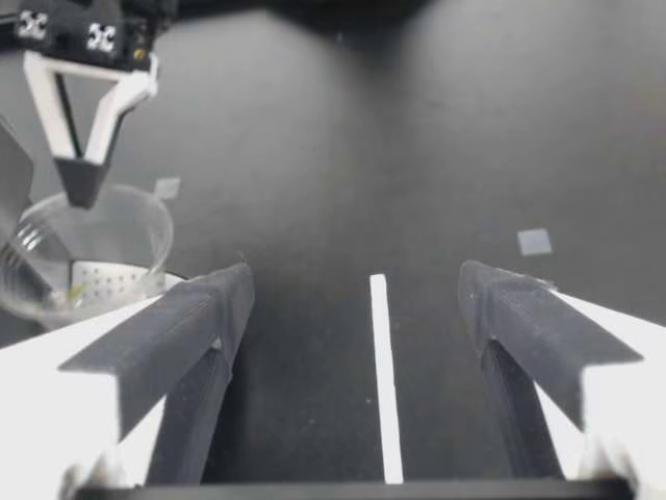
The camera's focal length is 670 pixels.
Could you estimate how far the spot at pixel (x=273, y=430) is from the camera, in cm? The spot at pixel (x=273, y=430) sits about 39.5 centimeters away.
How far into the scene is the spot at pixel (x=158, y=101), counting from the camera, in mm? Somewhere near 568 millimeters.
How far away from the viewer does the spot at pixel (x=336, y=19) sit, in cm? 59.2 centimeters.
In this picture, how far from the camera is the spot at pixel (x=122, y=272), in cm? Estimated at 44.2 centimeters.
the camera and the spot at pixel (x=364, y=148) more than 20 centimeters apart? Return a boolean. true
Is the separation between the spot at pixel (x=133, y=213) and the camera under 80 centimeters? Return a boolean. true
